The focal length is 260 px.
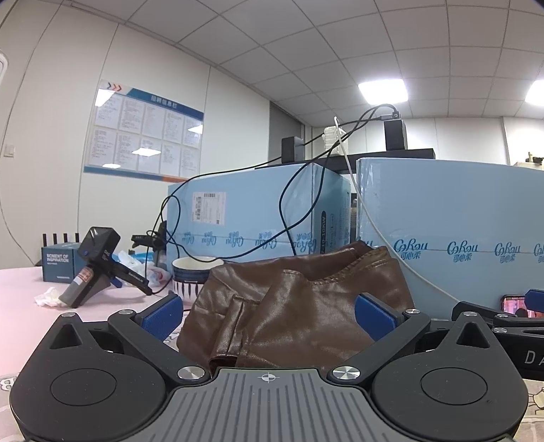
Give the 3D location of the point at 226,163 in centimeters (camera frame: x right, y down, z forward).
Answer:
(-50.8, -64.2, 286.9)

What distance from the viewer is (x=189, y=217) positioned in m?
0.653

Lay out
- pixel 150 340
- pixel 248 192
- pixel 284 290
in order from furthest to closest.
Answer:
pixel 248 192 > pixel 284 290 > pixel 150 340

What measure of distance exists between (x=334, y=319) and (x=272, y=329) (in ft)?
0.216

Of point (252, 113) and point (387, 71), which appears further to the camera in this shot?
point (252, 113)

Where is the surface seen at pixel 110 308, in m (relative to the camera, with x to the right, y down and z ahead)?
(-0.311, 0.166, 0.420)

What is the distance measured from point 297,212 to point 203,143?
2.379 metres

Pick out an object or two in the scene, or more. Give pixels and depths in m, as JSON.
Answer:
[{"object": "brown leather jacket", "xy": [297, 305], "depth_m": 0.273}]

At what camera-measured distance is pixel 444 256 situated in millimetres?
332

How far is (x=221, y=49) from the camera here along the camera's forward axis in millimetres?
2254

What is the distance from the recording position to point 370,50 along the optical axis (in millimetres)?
2123

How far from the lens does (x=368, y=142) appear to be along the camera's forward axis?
3859 mm

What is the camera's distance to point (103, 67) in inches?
62.04

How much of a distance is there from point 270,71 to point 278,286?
3010 mm

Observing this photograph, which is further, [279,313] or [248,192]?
[248,192]

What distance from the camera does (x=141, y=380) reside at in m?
0.052

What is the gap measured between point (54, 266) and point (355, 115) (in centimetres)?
412.4

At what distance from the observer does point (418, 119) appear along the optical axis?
11.241 ft
